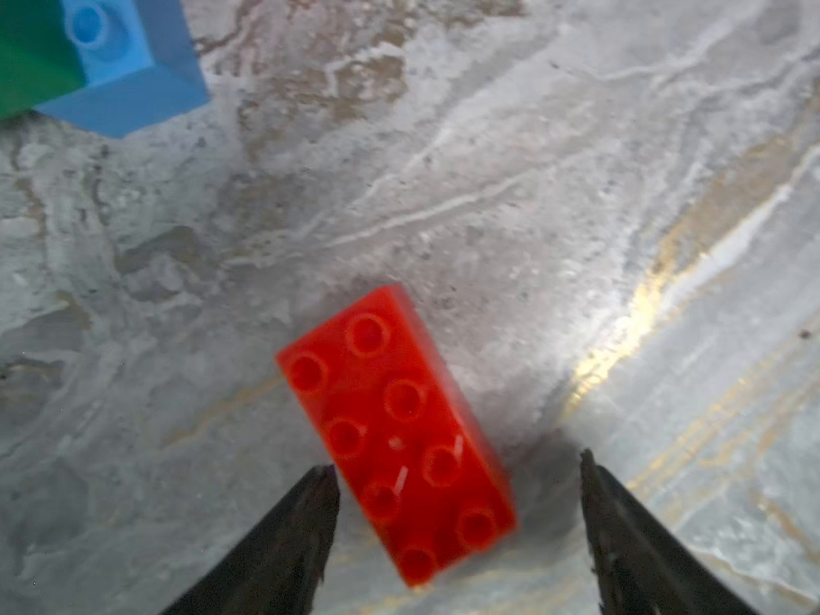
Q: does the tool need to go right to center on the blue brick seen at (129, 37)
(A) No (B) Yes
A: (A)
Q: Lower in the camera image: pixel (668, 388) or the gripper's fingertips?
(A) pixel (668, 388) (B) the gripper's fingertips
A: (B)
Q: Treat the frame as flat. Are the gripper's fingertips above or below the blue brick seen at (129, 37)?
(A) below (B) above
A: (A)
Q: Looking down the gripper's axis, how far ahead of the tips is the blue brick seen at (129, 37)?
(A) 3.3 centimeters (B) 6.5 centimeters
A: (A)
